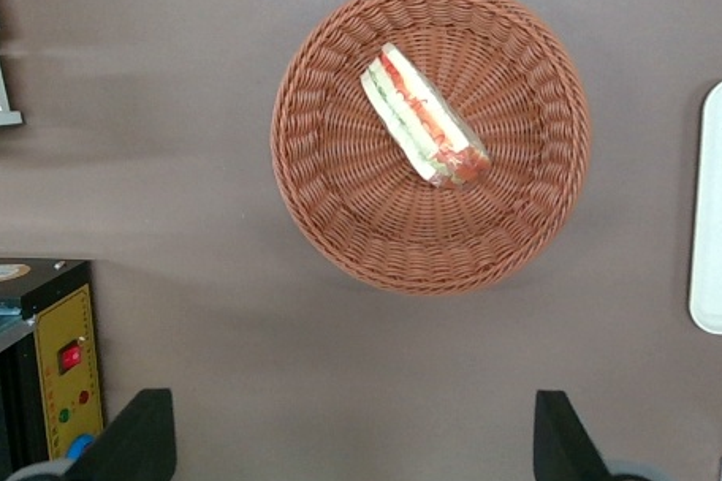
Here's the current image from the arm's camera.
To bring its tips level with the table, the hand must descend 473 millimeters.
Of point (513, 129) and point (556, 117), point (556, 117) is higher.
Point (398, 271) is 42 millimeters above the table.
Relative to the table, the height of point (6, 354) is 135 millimeters.
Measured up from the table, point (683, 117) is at 0 millimeters.
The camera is 622 millimeters above the table.
